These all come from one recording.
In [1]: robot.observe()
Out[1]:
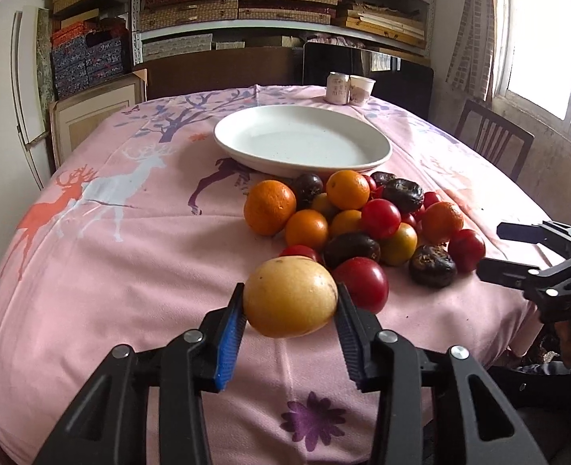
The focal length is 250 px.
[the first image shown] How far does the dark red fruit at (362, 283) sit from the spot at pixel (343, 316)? roughly 5.2 centimeters
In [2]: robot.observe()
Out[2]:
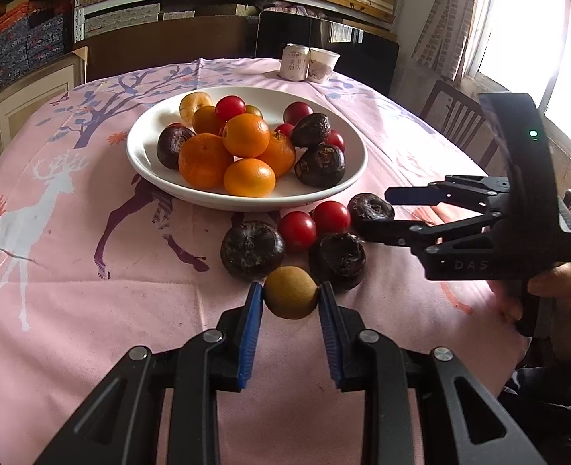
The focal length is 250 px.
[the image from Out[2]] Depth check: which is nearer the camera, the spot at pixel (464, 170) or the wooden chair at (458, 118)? the spot at pixel (464, 170)
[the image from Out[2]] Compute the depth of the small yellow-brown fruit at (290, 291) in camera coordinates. roughly 11.4 centimeters
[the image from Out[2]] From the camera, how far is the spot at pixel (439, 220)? roughly 23.9 centimeters
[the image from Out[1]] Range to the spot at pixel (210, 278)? roughly 17.8 centimeters
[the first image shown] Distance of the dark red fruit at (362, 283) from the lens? roughly 14.1 centimeters
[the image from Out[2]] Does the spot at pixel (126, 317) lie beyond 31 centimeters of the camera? no
